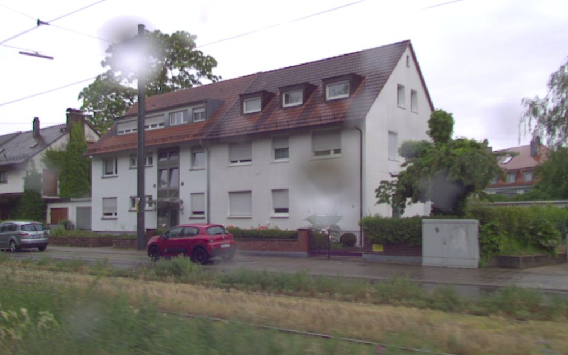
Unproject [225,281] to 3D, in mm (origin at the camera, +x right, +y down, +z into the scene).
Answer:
(-1436, 2454, 13427)

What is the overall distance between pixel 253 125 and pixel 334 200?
658cm

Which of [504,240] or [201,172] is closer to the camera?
[504,240]

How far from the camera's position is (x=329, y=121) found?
2777 centimetres

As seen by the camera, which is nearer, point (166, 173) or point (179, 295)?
point (179, 295)

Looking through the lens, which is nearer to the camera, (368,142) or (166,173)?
(368,142)

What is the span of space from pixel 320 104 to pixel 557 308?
21.3m

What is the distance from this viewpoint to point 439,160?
19177mm

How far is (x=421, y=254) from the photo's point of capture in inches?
779

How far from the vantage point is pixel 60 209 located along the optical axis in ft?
145

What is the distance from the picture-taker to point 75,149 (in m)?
47.8

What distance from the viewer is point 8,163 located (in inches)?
1815

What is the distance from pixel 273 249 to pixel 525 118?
943 inches

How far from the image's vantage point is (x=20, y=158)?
4629cm

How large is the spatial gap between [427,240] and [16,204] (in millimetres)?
37796

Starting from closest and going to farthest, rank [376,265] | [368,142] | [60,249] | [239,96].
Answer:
[376,265]
[368,142]
[60,249]
[239,96]

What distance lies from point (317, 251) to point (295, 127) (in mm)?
7865

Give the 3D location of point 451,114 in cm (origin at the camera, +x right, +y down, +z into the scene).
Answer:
(625, -227, 2189)

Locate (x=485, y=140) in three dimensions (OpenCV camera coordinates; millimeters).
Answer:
(6844, -1204, 20040)

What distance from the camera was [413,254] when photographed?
19.9 meters

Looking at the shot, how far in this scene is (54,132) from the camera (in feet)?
167

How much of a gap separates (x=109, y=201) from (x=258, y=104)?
1350cm

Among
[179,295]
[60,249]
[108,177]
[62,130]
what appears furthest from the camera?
[62,130]
